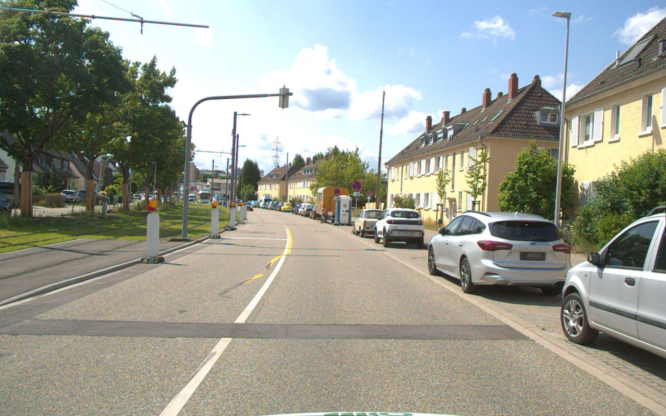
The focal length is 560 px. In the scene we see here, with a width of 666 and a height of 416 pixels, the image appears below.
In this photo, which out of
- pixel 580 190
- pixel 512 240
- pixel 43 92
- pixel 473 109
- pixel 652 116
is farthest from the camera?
pixel 473 109

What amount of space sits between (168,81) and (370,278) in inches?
1582

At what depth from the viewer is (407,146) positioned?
2467 inches

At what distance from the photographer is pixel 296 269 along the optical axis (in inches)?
533

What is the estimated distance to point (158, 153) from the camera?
202ft

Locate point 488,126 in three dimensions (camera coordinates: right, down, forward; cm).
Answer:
(1047, -521, 3914)

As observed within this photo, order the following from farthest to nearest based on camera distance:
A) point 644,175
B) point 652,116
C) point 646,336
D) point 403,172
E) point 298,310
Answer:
point 403,172 > point 652,116 > point 644,175 > point 298,310 > point 646,336

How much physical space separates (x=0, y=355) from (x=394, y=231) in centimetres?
1692

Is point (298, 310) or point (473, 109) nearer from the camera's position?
point (298, 310)

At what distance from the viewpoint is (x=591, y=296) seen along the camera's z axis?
6.28m

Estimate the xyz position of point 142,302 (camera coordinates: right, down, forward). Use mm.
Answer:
(-3016, 1445, 8632)

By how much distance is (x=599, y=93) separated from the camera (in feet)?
76.7

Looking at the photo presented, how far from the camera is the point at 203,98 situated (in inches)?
853

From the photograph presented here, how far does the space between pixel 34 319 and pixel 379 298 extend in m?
5.10

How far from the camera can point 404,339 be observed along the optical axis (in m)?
6.50

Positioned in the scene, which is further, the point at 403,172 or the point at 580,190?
the point at 403,172

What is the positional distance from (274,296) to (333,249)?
986 cm

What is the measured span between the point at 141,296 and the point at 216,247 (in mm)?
10213

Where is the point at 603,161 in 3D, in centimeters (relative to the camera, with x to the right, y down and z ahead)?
(1100, -171, 2327)

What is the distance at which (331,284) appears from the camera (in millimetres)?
10951

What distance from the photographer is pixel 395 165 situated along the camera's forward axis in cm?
6197

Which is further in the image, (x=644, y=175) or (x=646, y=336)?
(x=644, y=175)

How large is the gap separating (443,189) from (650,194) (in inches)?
941
